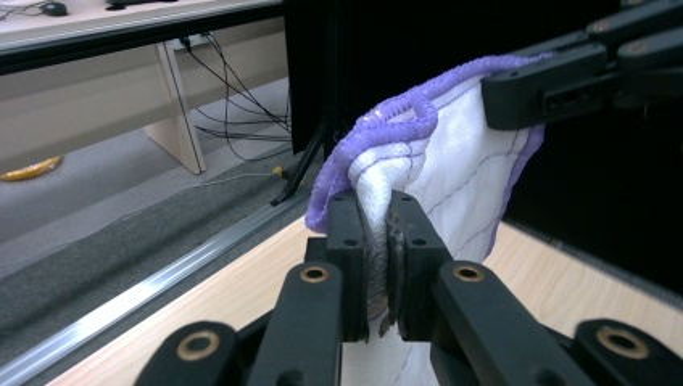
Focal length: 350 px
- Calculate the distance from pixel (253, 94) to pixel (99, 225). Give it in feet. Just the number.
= 4.1
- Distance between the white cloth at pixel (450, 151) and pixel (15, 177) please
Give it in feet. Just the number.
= 7.1
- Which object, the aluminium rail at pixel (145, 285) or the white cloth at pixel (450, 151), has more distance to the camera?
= aluminium rail
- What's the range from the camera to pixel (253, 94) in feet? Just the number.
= 7.5
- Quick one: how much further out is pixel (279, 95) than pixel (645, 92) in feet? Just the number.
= 7.3
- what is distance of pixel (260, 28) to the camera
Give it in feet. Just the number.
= 5.2
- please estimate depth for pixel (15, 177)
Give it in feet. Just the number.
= 5.3
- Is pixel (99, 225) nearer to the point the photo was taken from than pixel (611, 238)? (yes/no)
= no
